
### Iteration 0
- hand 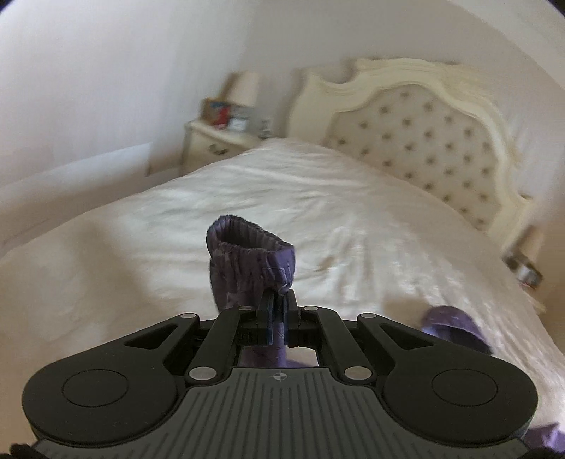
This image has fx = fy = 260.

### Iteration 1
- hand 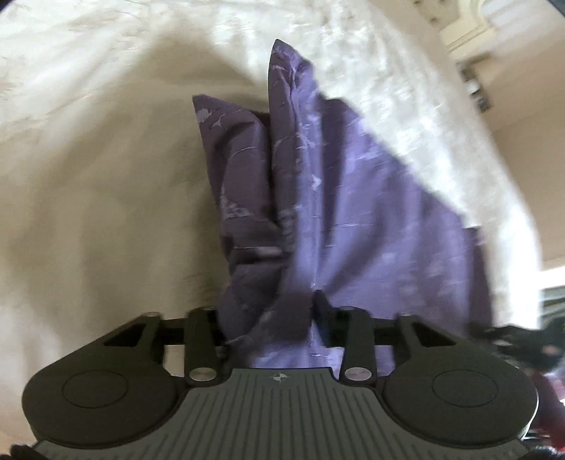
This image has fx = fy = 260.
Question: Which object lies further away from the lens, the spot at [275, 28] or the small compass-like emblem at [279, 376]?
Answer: The spot at [275, 28]

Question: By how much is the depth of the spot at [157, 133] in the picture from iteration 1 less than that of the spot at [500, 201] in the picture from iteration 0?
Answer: 106.3 centimeters

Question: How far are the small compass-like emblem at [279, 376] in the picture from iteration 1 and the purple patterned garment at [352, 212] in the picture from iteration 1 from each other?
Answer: 17.9 centimeters

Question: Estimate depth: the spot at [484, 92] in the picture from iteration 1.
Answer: 118.2 centimeters

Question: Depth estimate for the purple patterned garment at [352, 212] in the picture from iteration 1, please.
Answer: 21.8 centimeters

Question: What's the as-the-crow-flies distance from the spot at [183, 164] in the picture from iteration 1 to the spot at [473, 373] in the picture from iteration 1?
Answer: 18.8 centimeters

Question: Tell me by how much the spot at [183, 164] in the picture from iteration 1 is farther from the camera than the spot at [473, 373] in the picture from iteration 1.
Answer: 11.6 centimeters

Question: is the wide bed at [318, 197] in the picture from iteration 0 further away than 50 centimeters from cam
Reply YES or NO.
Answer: YES

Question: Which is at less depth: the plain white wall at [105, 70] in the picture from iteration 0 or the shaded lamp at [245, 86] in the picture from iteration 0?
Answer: The plain white wall

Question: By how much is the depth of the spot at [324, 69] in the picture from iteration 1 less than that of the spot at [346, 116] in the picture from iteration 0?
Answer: 115.5 centimeters

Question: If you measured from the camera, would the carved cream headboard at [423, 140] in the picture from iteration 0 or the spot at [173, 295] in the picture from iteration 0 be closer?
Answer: The spot at [173, 295] in the picture from iteration 0

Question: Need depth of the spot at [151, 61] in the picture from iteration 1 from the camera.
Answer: 16.9 centimeters

